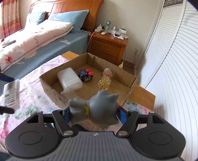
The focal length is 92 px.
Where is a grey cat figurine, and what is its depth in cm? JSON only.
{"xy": [99, 109], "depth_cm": 11.1}
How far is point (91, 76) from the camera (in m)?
0.349
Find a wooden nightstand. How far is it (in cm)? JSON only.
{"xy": [109, 45], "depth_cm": 103.9}
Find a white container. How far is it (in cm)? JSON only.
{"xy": [69, 77], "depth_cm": 29.4}
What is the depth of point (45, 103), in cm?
27.6
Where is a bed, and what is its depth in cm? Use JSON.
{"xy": [37, 41], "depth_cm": 63.6}
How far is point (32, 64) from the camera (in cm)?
53.4
